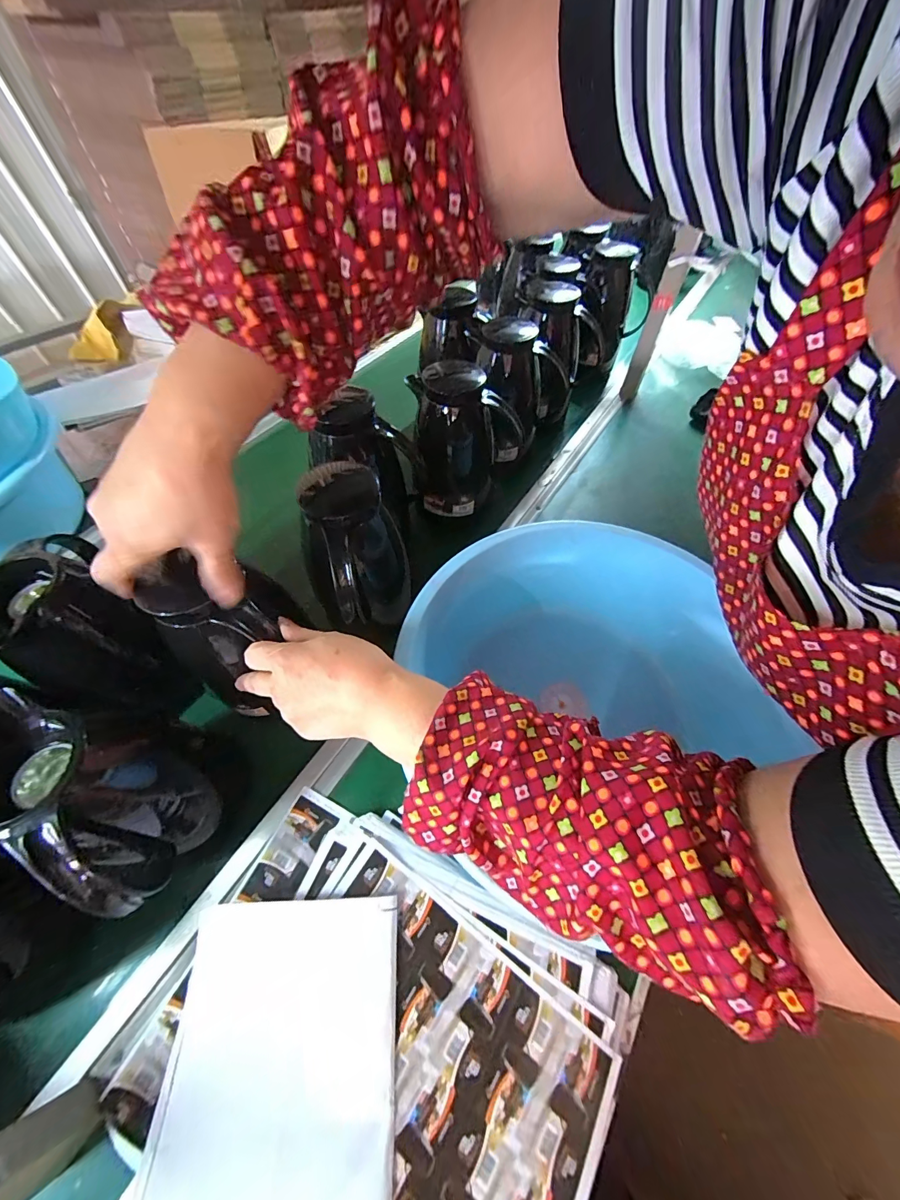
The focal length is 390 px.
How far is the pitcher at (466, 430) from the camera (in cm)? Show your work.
Opposite edges: (463, 360), (463, 518)
Actual size ≈ 22.4 cm
Size in the image = 518 − 360 = 158 px
Depth = focal length × actual size ÷ size in the image = 390 × 22.4 ÷ 158 = 55.3 cm
